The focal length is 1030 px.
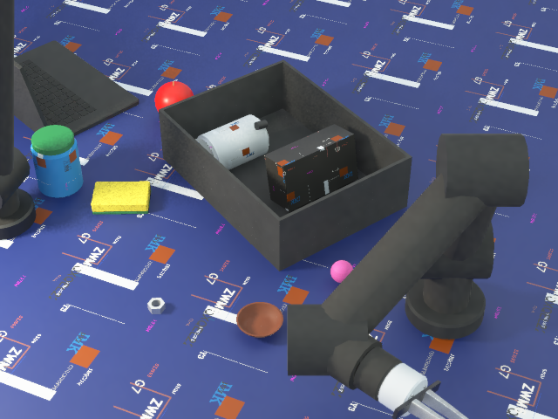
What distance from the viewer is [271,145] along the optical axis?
2107mm

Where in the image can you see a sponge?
(121, 197)

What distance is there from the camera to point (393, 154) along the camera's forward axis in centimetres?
192.3

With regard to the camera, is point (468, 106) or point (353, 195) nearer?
point (353, 195)

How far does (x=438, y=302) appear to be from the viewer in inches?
66.86

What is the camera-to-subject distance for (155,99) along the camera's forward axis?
2.148 m

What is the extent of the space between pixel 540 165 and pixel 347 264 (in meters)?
0.516

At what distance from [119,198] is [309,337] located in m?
0.663

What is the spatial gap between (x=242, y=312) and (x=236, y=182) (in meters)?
0.243

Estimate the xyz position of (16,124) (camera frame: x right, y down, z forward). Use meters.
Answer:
(-0.552, -0.178, 2.167)

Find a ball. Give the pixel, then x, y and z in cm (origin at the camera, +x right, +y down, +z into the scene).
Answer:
[341, 271], at (10.8, 10.6, 178.7)

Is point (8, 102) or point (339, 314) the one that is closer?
point (339, 314)

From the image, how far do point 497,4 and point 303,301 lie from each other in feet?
3.662

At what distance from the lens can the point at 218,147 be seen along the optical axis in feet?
6.495

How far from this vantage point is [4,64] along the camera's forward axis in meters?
1.663

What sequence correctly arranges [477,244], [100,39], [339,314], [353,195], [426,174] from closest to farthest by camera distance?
[339,314], [477,244], [353,195], [426,174], [100,39]

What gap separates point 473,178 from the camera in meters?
1.387

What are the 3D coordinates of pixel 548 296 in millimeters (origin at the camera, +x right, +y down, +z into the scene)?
(467, 150, 1789)

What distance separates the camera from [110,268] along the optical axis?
72.55 inches
